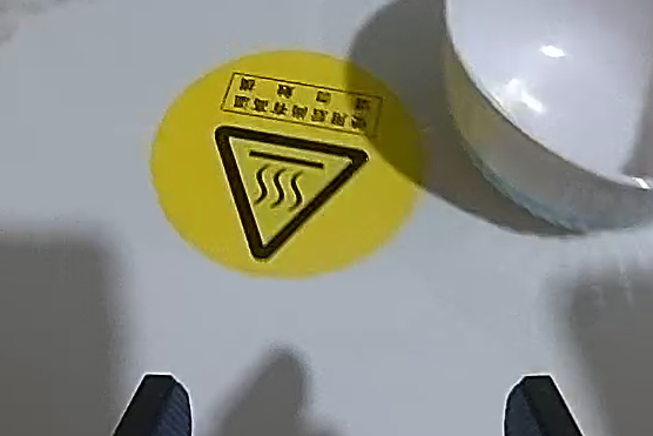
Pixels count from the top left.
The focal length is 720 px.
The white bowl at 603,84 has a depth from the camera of 28.4 centimetres.
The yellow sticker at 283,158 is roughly 9.7 centimetres across.
